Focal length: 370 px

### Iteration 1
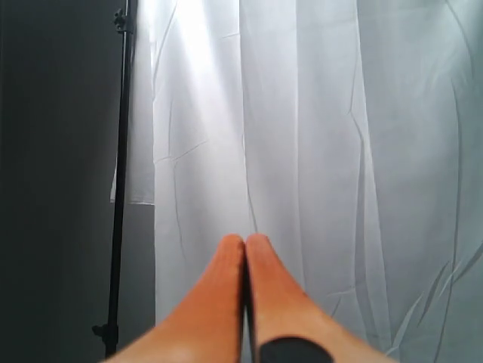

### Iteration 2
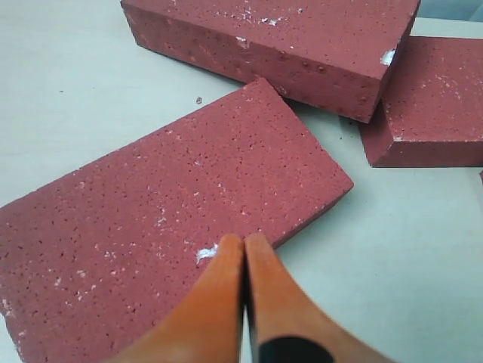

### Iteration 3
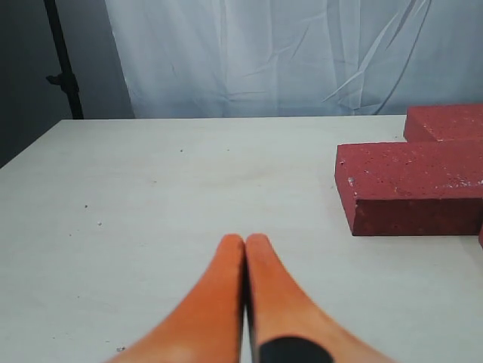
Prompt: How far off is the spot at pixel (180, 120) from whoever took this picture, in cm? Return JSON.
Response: {"value_cm": 71.0}

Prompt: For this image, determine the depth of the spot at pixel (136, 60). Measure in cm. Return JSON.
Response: {"value_cm": 69.8}

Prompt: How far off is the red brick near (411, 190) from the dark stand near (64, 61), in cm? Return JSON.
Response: {"value_cm": 65.2}

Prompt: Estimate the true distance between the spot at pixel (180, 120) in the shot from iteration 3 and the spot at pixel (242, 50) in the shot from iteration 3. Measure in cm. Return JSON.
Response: {"value_cm": 17.4}

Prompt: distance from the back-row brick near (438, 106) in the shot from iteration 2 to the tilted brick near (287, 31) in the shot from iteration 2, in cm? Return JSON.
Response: {"value_cm": 15.3}

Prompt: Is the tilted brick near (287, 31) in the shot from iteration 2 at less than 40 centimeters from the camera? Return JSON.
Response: {"value": true}

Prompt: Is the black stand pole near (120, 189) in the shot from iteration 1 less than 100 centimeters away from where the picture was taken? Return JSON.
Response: {"value": true}

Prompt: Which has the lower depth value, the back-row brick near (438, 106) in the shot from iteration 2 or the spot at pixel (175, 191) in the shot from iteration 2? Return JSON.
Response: {"value": "spot at pixel (175, 191) in the shot from iteration 2"}

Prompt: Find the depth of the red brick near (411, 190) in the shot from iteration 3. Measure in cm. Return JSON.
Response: {"value_cm": 39.0}

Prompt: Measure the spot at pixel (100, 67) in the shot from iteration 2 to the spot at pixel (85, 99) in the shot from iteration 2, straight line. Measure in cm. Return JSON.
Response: {"value_cm": 4.0}

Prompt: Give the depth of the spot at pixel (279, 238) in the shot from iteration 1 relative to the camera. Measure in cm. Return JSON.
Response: {"value_cm": 72.5}

